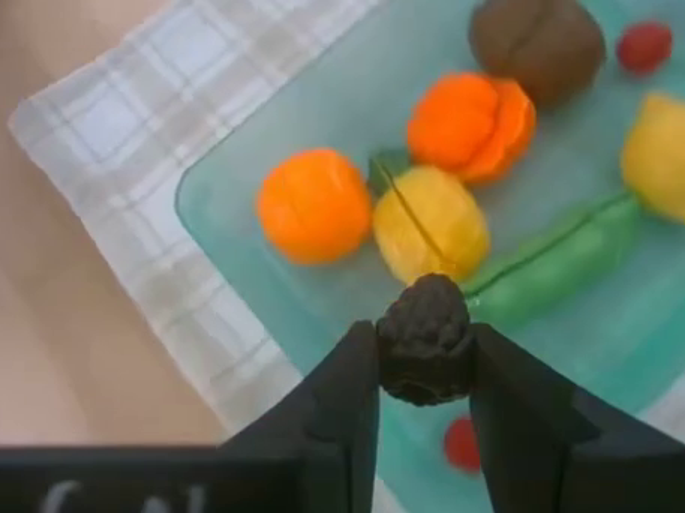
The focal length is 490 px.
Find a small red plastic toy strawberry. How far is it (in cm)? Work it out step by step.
Pixel: (645, 44)
Endpoints: (616, 48), (672, 48)
Apparent size = 672 - 616 = 56 px
Actual size ≈ 2.5 cm
Distance from the camera = focal length × actual size / apparent size = 490 × 2.5 / 56 = 21.9 cm
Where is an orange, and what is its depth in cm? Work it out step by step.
Pixel: (312, 195)
Endpoints: (291, 156), (337, 259)
Apparent size = √((337 - 291)² + (259 - 156)²) = 113 px
Actual size ≈ 5.1 cm
Distance from the camera = focal length × actual size / apparent size = 490 × 5.1 / 113 = 22.1 cm
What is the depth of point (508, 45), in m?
0.22
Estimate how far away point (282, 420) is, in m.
0.06
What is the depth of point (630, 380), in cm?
22.2
